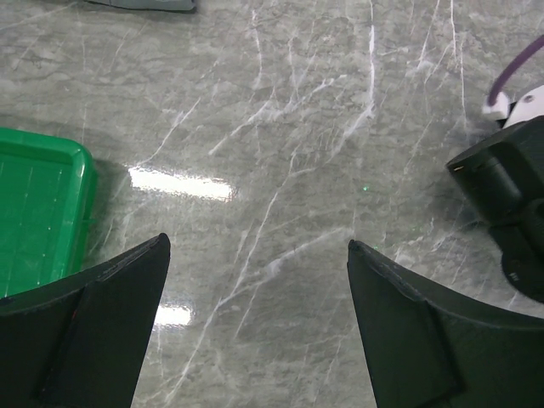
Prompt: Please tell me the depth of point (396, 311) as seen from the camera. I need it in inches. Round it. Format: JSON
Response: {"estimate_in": 4}

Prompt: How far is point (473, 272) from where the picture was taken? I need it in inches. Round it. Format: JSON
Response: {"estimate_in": 14}

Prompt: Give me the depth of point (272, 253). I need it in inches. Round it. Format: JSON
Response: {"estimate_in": 13}

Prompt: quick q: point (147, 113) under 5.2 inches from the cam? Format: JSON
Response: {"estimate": false}

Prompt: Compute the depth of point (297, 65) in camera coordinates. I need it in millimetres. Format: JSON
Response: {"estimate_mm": 349}

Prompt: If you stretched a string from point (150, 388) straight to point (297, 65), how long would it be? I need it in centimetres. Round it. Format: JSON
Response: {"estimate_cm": 36}

